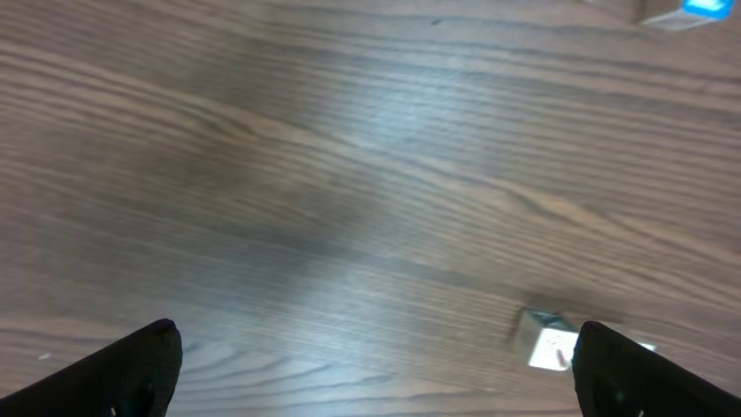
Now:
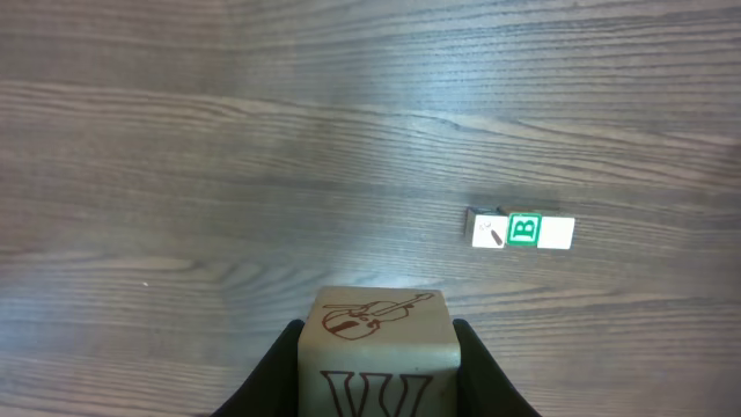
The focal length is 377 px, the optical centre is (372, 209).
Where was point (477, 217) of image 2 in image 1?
[544, 330]
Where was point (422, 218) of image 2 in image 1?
[464, 313]
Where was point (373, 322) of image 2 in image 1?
moved
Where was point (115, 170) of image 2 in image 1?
[23, 181]
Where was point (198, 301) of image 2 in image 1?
hidden
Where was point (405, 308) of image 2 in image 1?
moved
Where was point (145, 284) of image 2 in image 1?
[44, 356]
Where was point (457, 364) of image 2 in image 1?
on the gripper
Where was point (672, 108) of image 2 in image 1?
out of view
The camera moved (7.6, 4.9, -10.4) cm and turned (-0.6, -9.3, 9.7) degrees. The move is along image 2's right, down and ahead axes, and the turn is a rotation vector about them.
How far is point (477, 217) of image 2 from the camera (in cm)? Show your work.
Match in image 1: (544, 330)
Lens distortion: small
Without the rotation = (544, 330) rotated by (0.6, 9.3, -9.7) degrees = (644, 298)
Disparity in x = 644 − 477 = 167 px
Pixels from centre = 644 − 372 = 272 px
Depth = (focal length × move right − pixels from centre × move ahead) ÷ disparity = (377 × 7.6 − 272 × (-10.4)) ÷ 167 = (2865.2 − (-2828.8)) ÷ 167 = 5694 ÷ 167 = 34.1 cm
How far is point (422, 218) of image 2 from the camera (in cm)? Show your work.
Match in image 1: (464, 313)
Lens distortion: small
Without the rotation = (464, 313) rotated by (0.6, 9.3, -9.7) degrees = (549, 292)
Disparity in x = 549 − 422 = 127 px
Pixels from centre = 549 − 372 = 177 px
Depth = (focal length × move right − pixels from centre × move ahead) ÷ disparity = (377 × 7.6 − 177 × (-10.4)) ÷ 127 = (2865.2 − (-1840.8)) ÷ 127 = 4706 ÷ 127 = 37.1 cm
